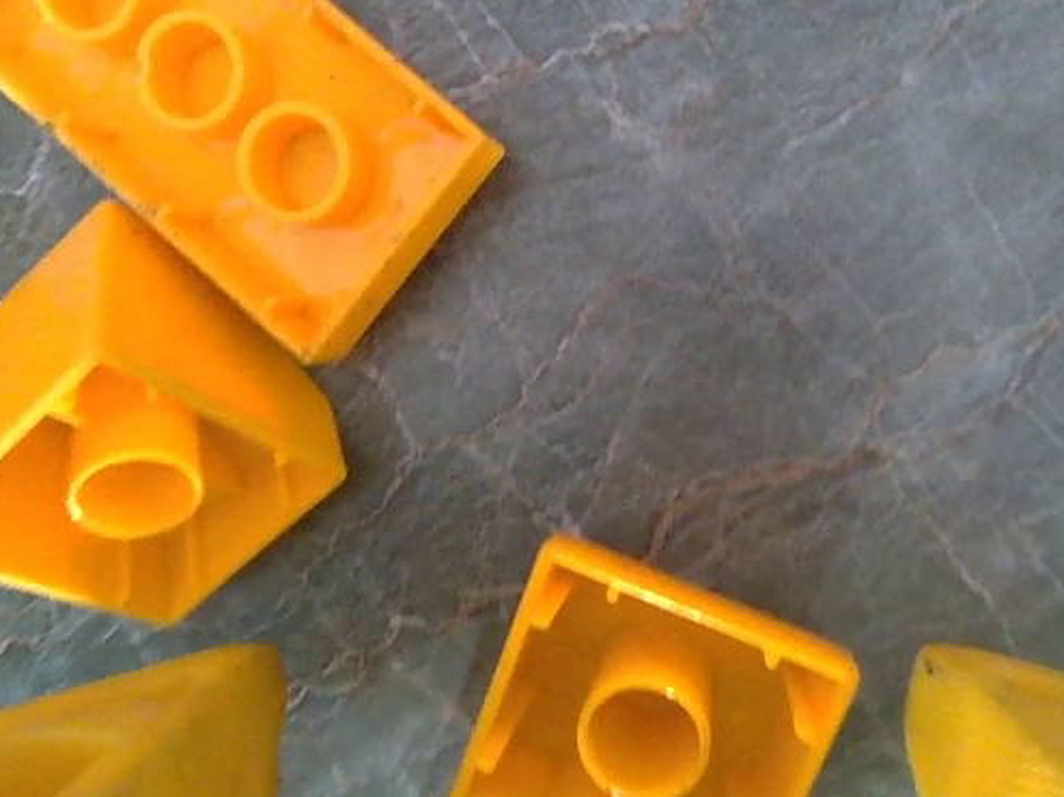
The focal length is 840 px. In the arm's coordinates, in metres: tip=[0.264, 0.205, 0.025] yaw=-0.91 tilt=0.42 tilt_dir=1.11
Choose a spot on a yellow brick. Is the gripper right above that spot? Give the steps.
Yellow brick: pixel (642, 722)
Spot straight below the gripper: (600, 686)
Gap right in the picture ≈ 0.006 m
Gap up in the picture ≈ -0.001 m
Picture right, in the arm's axes = (cos(yaw), sin(yaw)) = (cos(-0.91), sin(-0.91)) = (0.614, -0.790)
Picture up, in the arm's axes = (-sin(yaw), cos(yaw)) = (0.790, 0.614)
Move = gap right · picture right + gap up · picture up = 0.006 · (0.614, -0.790) + (-0.001) · (0.790, 0.614) = (0.003, -0.005) m
Target = tip + move = (0.264, 0.205) + (0.003, -0.005) = (0.267, 0.200) m
Length of the move = √(0.003² + (-0.005)²) = 0.006 m
Lined up (within 0.02 m)? 0.006 < 0.02, so yes
